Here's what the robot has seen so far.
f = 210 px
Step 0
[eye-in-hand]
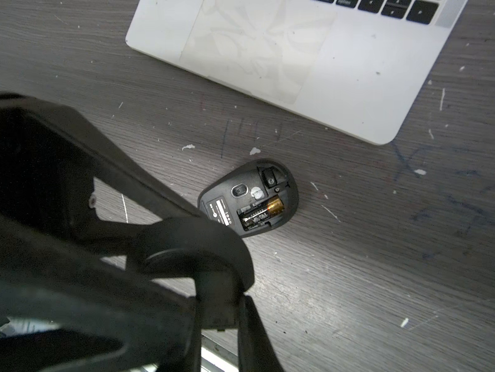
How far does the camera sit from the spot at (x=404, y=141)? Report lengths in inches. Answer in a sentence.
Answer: Its depth is about 7.6 inches.
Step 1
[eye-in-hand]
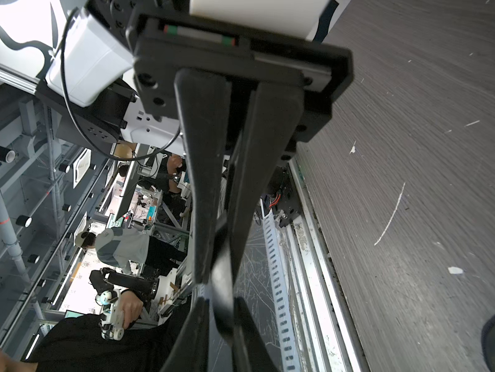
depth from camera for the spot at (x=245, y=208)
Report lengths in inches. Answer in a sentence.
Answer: I'd say 3.4 inches.
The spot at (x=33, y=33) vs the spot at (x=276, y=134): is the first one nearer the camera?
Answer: no
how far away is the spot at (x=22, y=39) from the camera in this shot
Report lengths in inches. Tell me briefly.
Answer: 19.0 inches.
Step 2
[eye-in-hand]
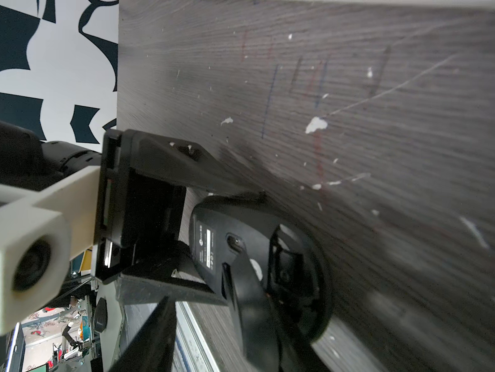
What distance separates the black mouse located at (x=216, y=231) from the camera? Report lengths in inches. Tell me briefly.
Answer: Maybe 4.6 inches.
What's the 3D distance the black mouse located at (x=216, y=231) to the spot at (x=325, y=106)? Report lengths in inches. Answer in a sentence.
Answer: I get 3.2 inches.
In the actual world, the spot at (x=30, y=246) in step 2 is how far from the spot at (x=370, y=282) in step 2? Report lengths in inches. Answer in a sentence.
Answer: They're about 5.3 inches apart.
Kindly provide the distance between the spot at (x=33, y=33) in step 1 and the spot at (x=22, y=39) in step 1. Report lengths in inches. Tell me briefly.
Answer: Approximately 1.6 inches.
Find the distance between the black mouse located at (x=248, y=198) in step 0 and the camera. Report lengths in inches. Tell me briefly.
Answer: 7.3 inches.
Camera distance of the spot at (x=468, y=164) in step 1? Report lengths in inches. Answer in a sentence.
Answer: Its depth is about 9.1 inches.
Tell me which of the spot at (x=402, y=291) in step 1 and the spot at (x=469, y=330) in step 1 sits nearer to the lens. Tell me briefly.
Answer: the spot at (x=469, y=330) in step 1
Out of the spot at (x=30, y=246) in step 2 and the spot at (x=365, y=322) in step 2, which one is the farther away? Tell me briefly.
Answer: the spot at (x=365, y=322) in step 2
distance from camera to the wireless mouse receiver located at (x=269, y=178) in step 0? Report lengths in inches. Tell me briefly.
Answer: About 7.1 inches from the camera.
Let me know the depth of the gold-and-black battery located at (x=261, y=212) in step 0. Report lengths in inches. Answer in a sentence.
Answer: The gold-and-black battery located at (x=261, y=212) in step 0 sits about 7.2 inches away.
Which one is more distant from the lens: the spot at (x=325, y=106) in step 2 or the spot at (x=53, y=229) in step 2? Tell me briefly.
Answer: The spot at (x=325, y=106) in step 2, I'd say.
